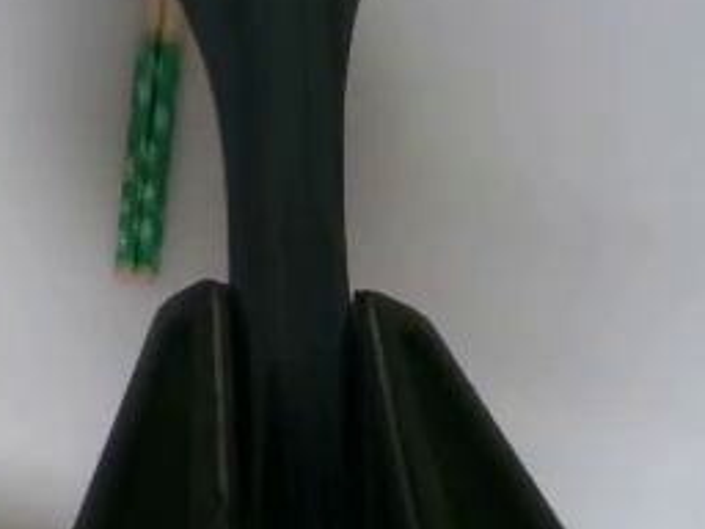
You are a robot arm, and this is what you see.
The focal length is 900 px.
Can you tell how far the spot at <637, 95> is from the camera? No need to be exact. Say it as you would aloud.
thirty centimetres

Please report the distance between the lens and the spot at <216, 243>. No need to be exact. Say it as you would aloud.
twenty-seven centimetres

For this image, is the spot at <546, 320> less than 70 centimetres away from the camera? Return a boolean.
true

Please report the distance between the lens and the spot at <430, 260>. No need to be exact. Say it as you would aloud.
twenty-nine centimetres

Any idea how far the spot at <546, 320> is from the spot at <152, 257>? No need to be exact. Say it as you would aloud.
thirteen centimetres

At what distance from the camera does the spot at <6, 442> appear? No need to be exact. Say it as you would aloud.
twenty-seven centimetres

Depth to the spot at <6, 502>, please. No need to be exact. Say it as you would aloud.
twenty-seven centimetres

